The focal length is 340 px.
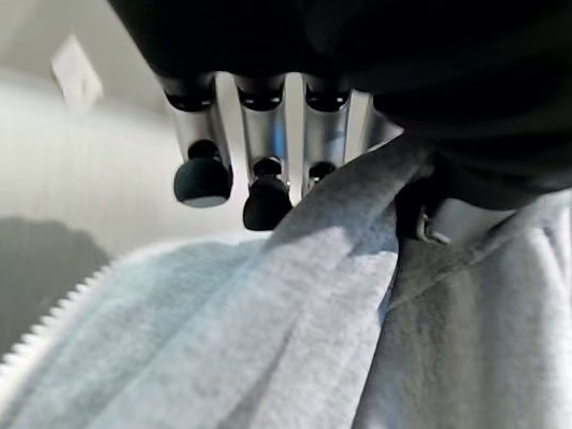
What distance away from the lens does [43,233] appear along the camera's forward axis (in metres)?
0.169

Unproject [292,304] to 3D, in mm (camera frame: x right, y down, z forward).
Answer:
(2, 23, 83)

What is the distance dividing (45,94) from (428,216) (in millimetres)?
176

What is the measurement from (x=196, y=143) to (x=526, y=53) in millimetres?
99

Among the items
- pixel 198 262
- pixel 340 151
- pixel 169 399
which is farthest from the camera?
pixel 340 151

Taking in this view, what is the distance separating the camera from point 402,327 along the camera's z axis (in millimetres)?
107

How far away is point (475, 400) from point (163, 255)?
101mm

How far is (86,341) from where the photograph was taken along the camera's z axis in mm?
101

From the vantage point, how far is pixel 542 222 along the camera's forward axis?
88 millimetres

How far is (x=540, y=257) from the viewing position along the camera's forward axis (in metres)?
0.086

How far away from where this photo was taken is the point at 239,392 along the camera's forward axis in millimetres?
78

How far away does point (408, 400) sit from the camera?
0.330 ft

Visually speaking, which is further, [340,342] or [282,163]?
[282,163]

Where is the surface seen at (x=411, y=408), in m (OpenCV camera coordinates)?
(0.040, 0.062, 0.100)

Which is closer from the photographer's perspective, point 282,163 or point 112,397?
point 112,397

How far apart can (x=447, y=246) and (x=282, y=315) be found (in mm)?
56

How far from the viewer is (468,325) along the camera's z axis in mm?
96
